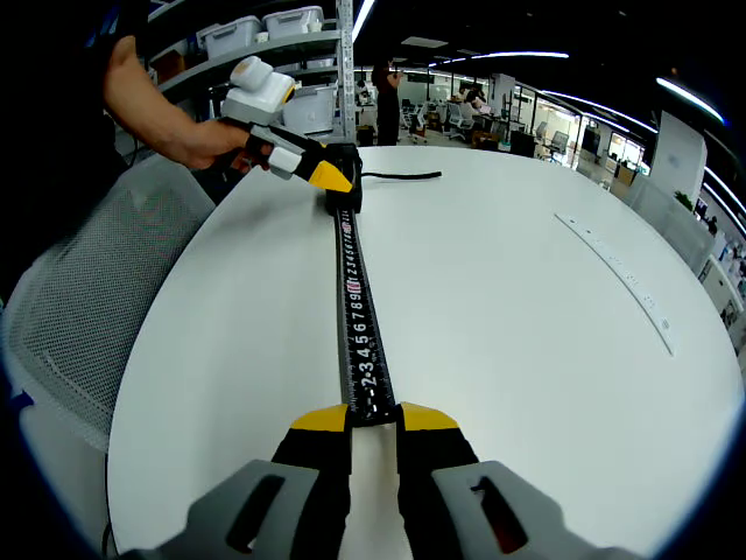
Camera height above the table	14.2 centimeters
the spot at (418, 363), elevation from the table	0.0 centimeters
